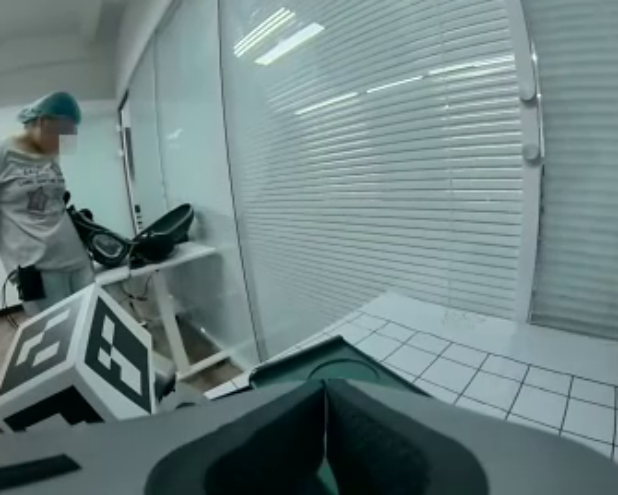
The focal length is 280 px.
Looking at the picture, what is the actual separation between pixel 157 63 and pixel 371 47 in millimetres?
1951

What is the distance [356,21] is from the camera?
1.876ft

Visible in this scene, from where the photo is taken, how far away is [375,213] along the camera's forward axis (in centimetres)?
67.5

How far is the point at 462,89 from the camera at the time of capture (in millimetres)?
450

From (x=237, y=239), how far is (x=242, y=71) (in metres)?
0.710

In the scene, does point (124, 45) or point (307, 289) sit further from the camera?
point (124, 45)

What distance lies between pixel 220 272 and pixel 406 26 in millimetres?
1370

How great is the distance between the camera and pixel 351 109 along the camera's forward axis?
65.6 cm

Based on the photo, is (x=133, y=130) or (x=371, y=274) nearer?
(x=371, y=274)

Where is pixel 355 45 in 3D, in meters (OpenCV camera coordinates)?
(0.110, -0.504, 0.596)

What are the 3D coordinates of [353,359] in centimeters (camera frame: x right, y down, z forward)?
(5.4, 13.9, 33.0)

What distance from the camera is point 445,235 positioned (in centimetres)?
55.1

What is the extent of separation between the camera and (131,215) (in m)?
3.419

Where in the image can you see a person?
(37, 207)

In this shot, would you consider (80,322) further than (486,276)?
No

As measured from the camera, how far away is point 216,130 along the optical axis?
1.197m

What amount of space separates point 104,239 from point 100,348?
1.527m

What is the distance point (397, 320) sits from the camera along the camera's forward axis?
534 mm
